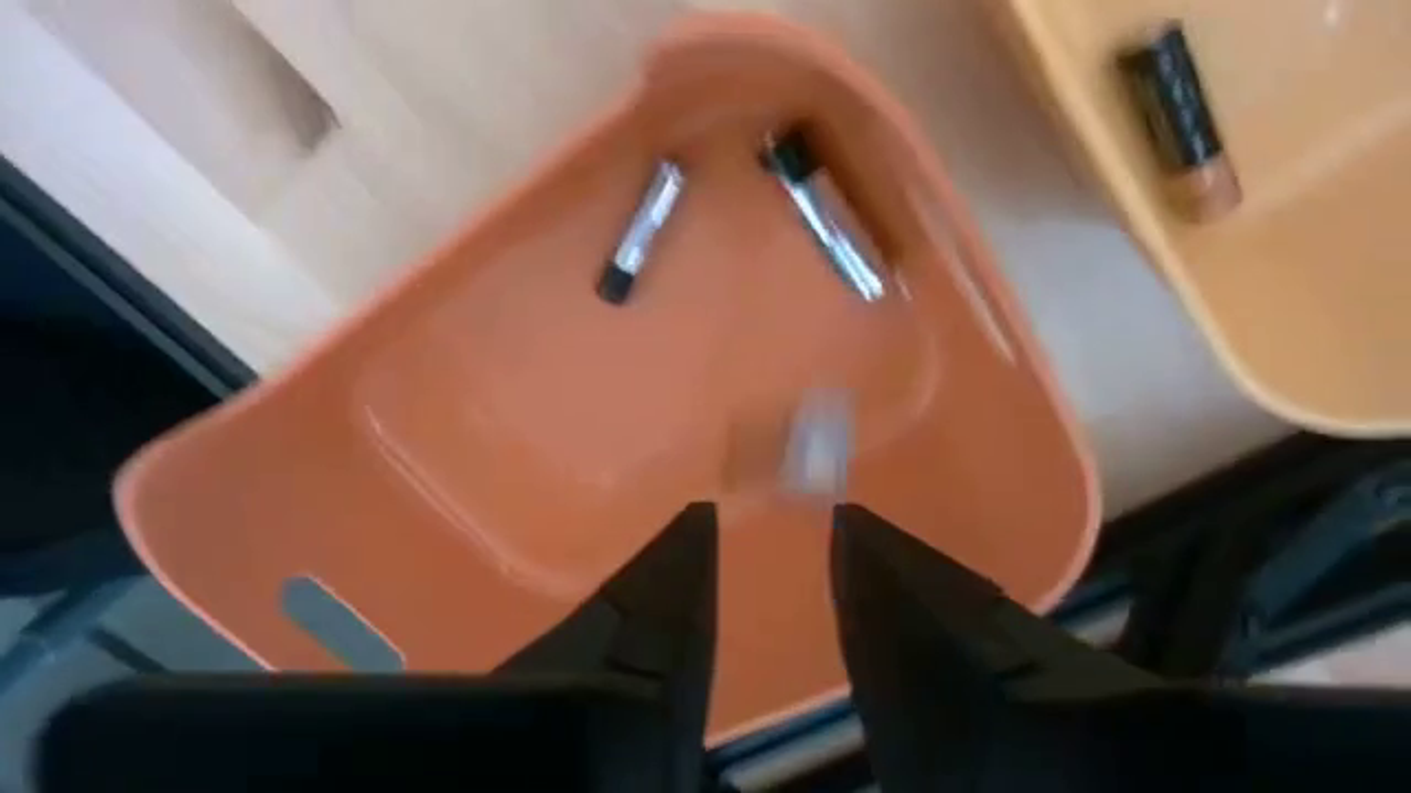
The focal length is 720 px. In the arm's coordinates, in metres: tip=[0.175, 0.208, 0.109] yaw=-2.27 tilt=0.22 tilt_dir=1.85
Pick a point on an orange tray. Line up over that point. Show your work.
Orange tray: pixel (442, 441)
Going straight down, the gripper lands at: (795, 267)
Gap right in the image ~ -0.116 m
Gap up in the image ~ -0.065 m
Image right, in the arm's axes = (cos(yaw), sin(yaw)) = (cos(-2.27), sin(-2.27)) = (-0.644, -0.765)
Image up, in the arm's axes = (-sin(yaw), cos(yaw)) = (0.765, -0.644)
Move = gap right * image right + gap up * image up = -0.116 * (-0.644, -0.765) + (-0.065) * (0.765, -0.644) = (0.025, 0.131) m
Target = tip + move = (0.175, 0.208) + (0.025, 0.131) = (0.200, 0.339) m
Length of the move = sqrt(0.025**2 + 0.131**2) = 0.133 m
Lined up already (within 0.02 m)? 0.133 >= 0.02, so no
